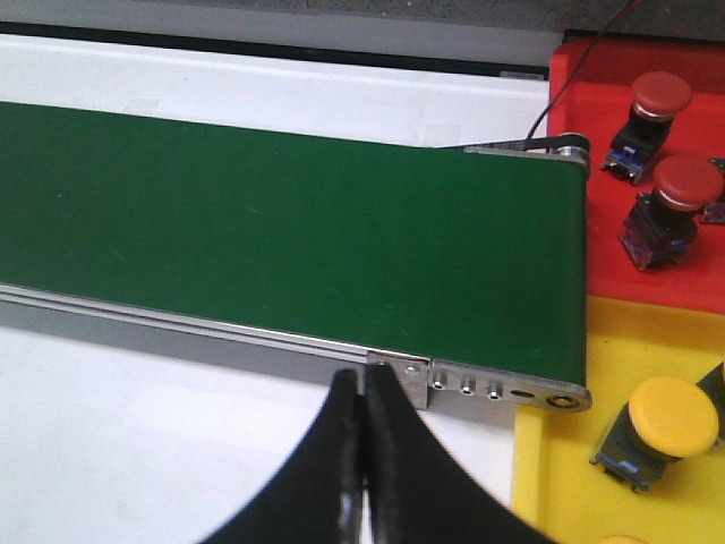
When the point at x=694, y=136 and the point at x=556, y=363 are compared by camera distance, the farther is the point at x=694, y=136.
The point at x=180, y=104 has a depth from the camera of 20.5 inches.
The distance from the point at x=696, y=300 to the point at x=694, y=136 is 7.1 inches.
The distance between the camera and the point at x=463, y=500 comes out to 2.7 inches.
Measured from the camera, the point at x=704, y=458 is 12.4 inches away.
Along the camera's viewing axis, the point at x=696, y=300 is 13.2 inches out.
